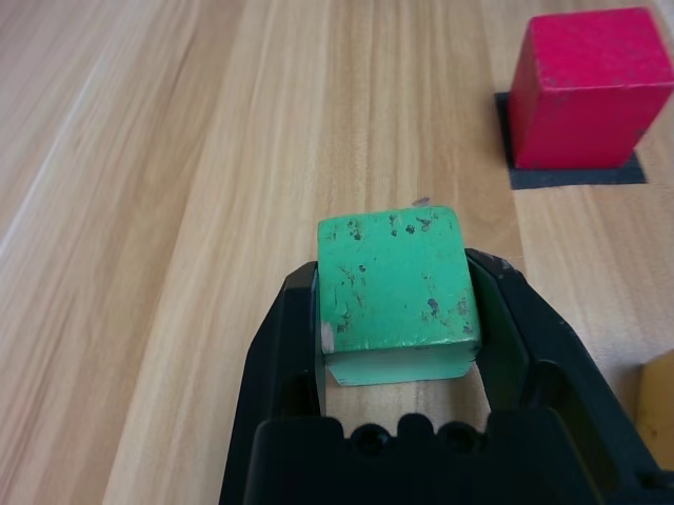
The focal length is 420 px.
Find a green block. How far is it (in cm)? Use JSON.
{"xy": [398, 310], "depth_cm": 10.6}
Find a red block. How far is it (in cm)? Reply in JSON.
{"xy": [593, 83], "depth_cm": 13.5}
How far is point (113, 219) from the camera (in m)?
0.189
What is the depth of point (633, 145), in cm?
15.2
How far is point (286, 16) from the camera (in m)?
0.247
